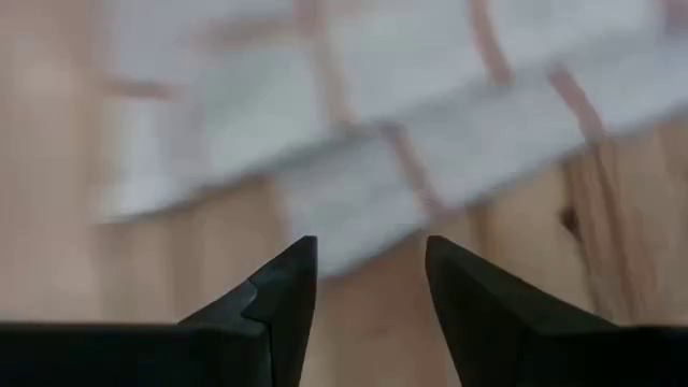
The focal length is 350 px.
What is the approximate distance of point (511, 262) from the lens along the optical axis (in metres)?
0.12

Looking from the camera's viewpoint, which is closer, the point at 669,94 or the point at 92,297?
the point at 669,94

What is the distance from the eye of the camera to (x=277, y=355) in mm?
61

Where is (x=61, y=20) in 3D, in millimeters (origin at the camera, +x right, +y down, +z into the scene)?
(-121, -74, 149)

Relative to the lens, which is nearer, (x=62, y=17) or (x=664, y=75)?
(x=664, y=75)

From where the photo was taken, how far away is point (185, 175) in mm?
140

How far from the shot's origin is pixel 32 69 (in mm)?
151

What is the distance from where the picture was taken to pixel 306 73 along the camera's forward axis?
13.2 cm

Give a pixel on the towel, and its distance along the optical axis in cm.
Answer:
[355, 140], 12.9 cm

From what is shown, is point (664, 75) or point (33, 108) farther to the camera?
point (33, 108)

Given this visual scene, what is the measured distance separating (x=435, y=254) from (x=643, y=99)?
0.09m

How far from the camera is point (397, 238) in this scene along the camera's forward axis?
0.13m

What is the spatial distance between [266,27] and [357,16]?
3.6 cm

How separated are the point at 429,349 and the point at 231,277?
0.08 m

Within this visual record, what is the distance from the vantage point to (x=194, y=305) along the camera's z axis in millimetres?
139

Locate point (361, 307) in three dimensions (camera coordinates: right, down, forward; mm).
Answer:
(7, 43, 129)

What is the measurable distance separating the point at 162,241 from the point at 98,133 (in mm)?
54

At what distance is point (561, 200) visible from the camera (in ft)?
0.39
